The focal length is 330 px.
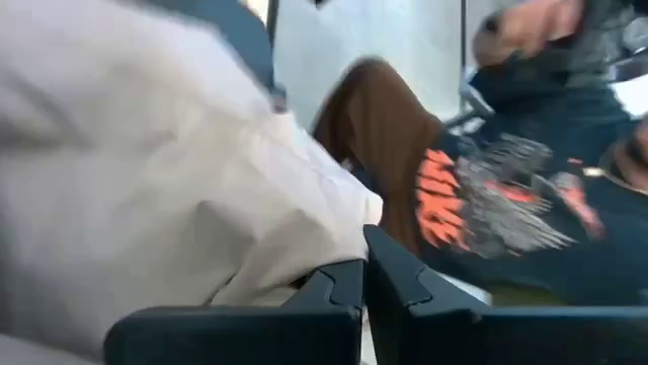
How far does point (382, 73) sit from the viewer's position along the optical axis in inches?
33.07

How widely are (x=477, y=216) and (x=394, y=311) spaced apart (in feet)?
2.352

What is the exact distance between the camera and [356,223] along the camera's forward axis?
0.315ft

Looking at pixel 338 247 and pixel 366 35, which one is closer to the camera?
pixel 338 247

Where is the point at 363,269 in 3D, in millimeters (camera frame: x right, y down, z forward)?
(9, 20, 80)

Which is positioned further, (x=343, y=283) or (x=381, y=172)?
(x=381, y=172)

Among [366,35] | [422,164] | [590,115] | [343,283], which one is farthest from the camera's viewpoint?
[366,35]

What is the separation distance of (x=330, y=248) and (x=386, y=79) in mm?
821

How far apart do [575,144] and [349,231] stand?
26.40 inches

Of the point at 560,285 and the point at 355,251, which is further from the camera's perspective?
the point at 560,285

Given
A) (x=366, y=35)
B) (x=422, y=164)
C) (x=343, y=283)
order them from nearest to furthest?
(x=343, y=283)
(x=422, y=164)
(x=366, y=35)

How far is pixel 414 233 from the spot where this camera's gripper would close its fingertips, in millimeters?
764

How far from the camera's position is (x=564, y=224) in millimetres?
590

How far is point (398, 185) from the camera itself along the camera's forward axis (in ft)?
2.902

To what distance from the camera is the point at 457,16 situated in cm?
242.0

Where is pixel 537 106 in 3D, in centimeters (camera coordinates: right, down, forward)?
(41.1, -15.4, 63.4)

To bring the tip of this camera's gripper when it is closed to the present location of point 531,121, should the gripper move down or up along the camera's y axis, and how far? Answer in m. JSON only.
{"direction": "up", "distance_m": 0.147}

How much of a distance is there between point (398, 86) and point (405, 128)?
10.9 centimetres

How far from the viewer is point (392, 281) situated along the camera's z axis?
0.068 m

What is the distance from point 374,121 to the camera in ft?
2.818

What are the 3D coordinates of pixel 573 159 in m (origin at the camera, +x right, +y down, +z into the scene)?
(0.446, -0.047, 0.586)

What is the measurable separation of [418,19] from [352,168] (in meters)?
1.540

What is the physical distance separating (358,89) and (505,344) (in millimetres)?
864

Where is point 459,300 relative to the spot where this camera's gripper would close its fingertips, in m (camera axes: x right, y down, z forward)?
(0.014, 0.002, -0.050)

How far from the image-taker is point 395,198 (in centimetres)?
88.3

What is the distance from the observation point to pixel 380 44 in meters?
1.807

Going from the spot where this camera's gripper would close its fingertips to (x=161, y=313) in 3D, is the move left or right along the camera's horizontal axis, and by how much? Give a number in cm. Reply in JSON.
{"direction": "left", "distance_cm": 2.8}
